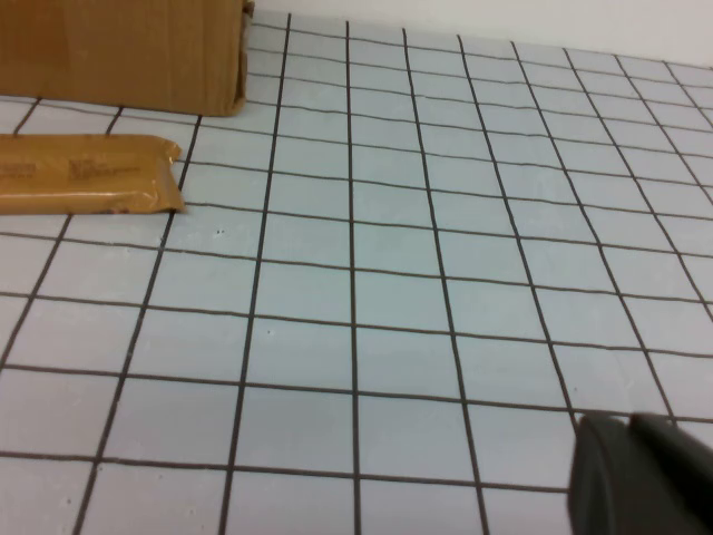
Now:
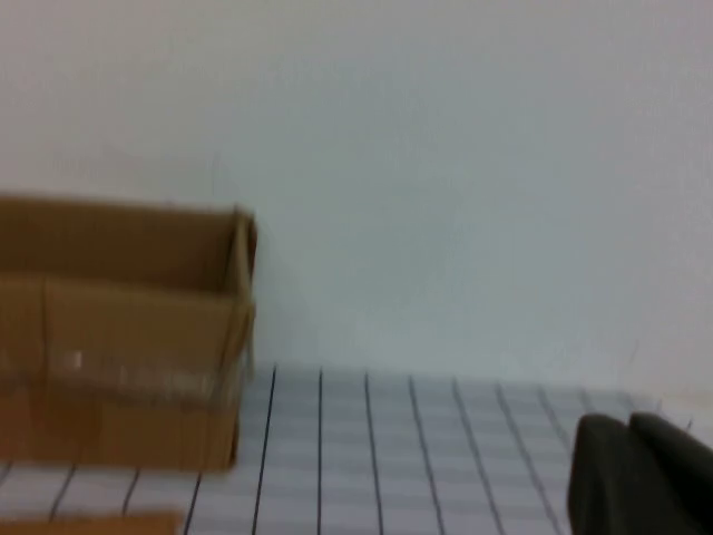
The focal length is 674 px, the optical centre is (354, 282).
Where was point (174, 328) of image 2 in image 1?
out of view
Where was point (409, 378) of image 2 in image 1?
[457, 35]
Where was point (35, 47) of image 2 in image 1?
out of view
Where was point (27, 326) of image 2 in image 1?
out of view
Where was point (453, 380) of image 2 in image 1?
[511, 42]
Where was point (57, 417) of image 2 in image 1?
out of view
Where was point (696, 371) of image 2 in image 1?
out of view
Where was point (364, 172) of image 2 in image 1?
out of view
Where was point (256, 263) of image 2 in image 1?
out of view
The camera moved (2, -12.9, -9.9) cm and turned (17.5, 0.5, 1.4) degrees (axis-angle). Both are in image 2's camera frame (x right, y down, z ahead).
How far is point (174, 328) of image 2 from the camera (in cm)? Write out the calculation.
Same point in image 1: out of view, so can't triangulate
Depth ≈ 45.8 cm
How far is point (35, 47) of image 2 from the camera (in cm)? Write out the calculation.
Same point in image 1: out of view, so can't triangulate
Depth ≈ 55.2 cm
